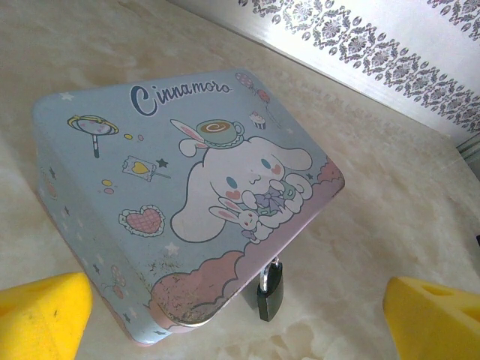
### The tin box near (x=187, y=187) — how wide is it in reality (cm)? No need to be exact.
13 cm

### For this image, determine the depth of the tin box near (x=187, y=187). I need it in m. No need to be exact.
The tin box near (x=187, y=187) sits about 0.15 m away.

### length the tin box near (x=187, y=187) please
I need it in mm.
Approximately 182 mm.

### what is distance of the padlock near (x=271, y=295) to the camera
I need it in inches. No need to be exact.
Maybe 8 in.

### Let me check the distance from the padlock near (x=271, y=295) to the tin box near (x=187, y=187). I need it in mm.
Close to 98 mm.

